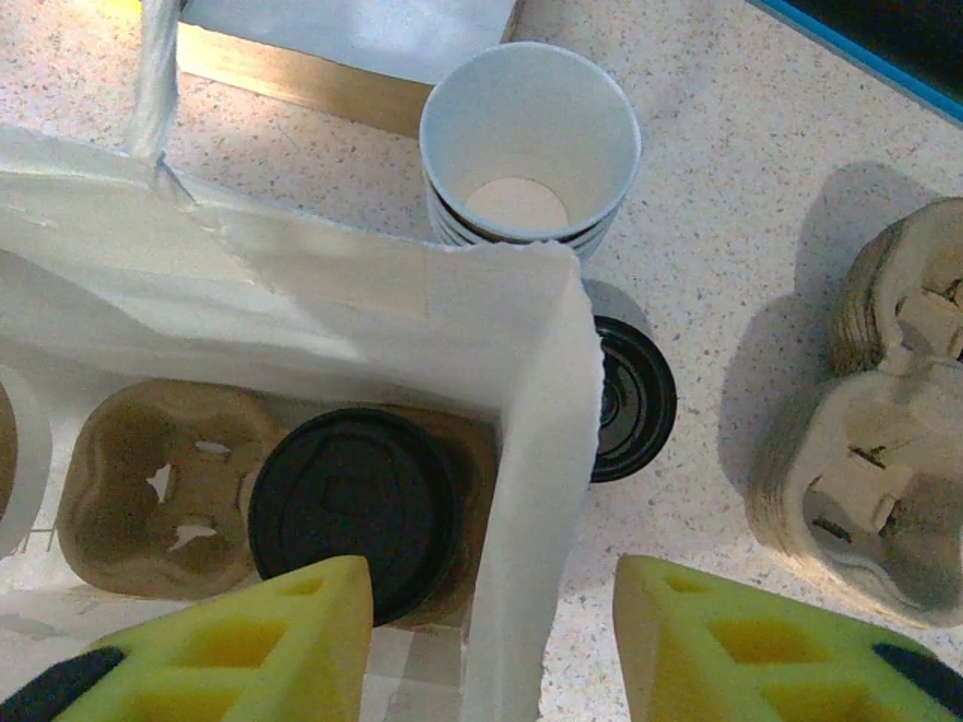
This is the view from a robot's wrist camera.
To reach the black lid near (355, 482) starting at the cup, which would be the wrong way to move in the image, right or left?
[A] right
[B] left
A
Reading the image from left to right, which do you come to first, the cup or the black lid?
[A] the black lid
[B] the cup
A
If you spun the picture half a turn, which of the cup or the black lid would sit lower in the frame?
[A] the black lid
[B] the cup
B
